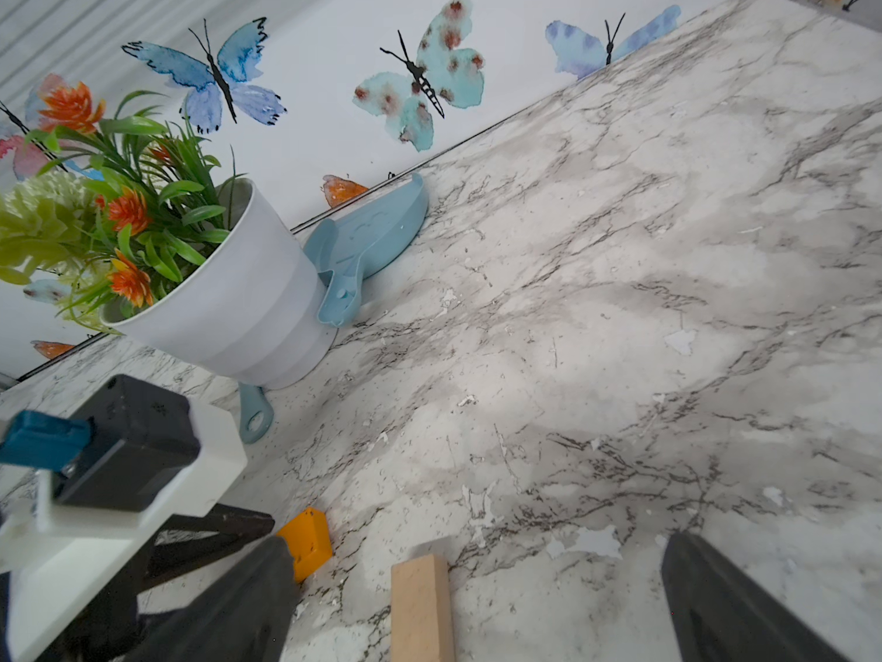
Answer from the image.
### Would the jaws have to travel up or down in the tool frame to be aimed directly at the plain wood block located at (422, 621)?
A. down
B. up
A

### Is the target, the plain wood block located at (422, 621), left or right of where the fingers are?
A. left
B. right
A

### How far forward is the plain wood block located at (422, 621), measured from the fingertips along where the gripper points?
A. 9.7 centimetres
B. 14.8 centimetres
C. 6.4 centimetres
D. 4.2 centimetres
D

